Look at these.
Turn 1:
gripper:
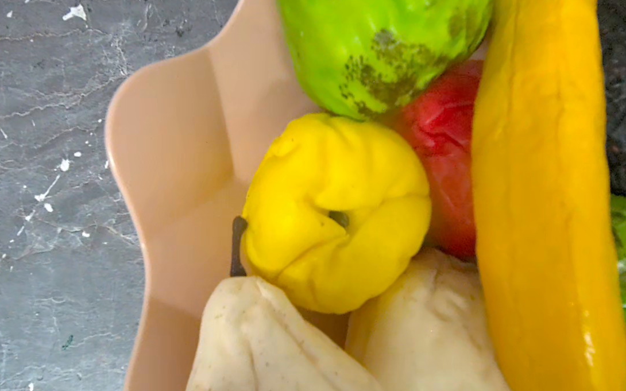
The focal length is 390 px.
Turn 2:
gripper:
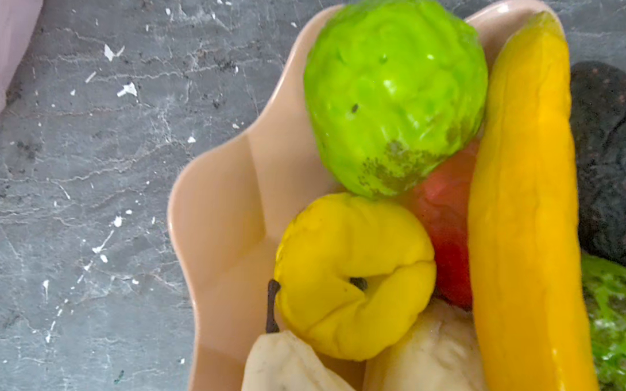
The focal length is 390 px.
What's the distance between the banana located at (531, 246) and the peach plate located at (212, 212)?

11.9 cm

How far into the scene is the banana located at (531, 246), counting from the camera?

12.7 cm

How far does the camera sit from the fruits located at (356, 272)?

14.5 cm

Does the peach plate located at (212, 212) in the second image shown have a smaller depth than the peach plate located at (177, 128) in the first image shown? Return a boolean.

false

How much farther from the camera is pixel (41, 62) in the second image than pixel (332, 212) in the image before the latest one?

10.0 cm

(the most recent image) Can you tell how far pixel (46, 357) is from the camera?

19.5 cm

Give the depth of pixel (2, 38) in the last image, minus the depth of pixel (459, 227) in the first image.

4.9 cm

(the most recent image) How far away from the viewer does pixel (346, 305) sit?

14.4 cm

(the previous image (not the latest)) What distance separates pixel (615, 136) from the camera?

14.3 cm

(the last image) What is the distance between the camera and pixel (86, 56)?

22.8 cm

